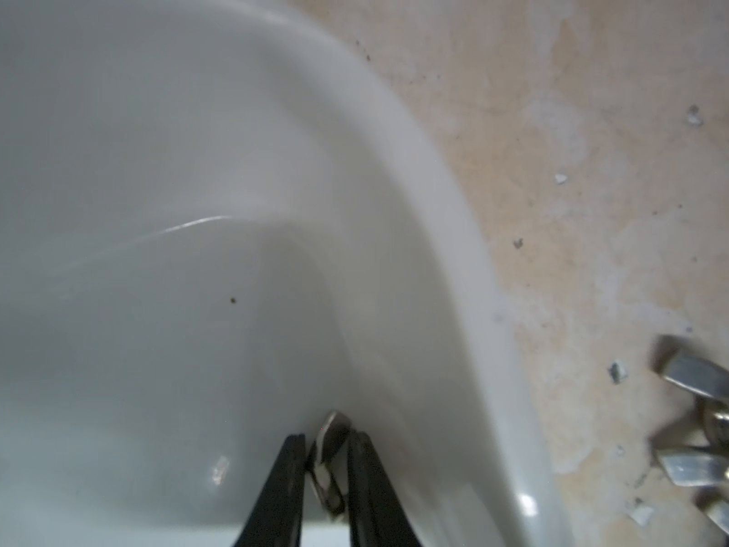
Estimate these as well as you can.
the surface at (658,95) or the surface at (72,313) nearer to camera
the surface at (72,313)

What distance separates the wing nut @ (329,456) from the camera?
~0.094 m

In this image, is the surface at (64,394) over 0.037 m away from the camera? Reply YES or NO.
YES

